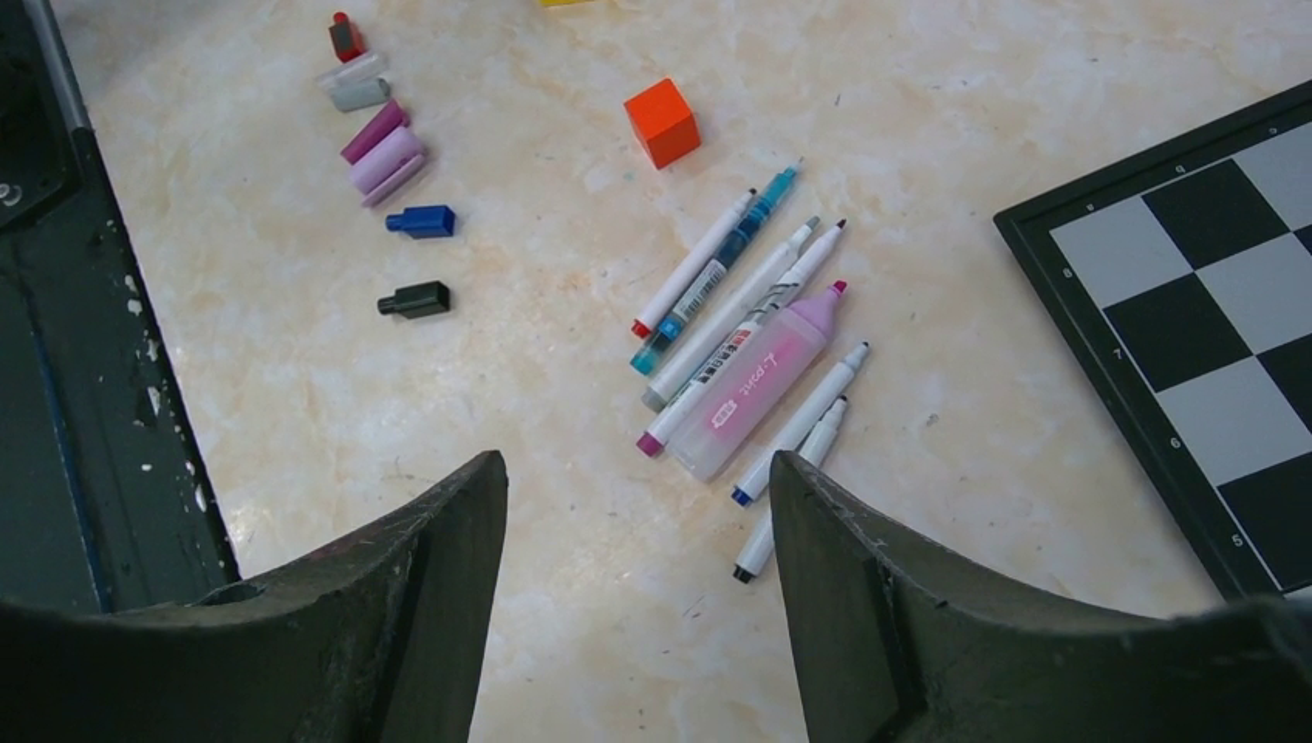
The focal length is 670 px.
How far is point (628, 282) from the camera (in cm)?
31.3
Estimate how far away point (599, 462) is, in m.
0.293
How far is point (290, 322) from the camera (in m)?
0.347
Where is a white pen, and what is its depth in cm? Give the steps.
Position in the image: (845, 370)
Edges: (737, 502), (867, 342)
Apparent size = √((867 - 737)² + (502 - 342)²) = 206 px
Physical size ≈ 8.5 cm
Depth = focal length × physical size / apparent size = 670 × 8.5 / 206 = 27.6 cm
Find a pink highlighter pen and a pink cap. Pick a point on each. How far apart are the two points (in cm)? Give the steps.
Pink highlighter pen: pixel (749, 387), depth ≈ 27.4 cm
Pink cap: pixel (389, 116), depth ≈ 35.7 cm
Difference in the image plane ≈ 23.1 cm
Depth difference = 35.7 - 27.4 = 8.3 cm
Distance = √(difference in the image plane² + depth difference²) = √(23.1² + 8.3²) = 24.5 cm
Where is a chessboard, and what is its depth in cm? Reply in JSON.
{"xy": [1164, 248], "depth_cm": 24.9}
